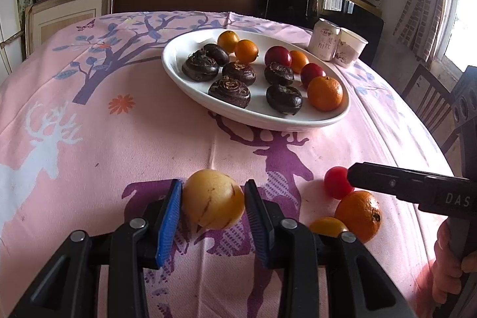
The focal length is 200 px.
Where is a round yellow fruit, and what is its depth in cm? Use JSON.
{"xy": [213, 203], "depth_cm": 10.9}
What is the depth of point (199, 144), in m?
0.182
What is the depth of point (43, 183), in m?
0.128
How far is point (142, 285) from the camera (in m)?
0.051
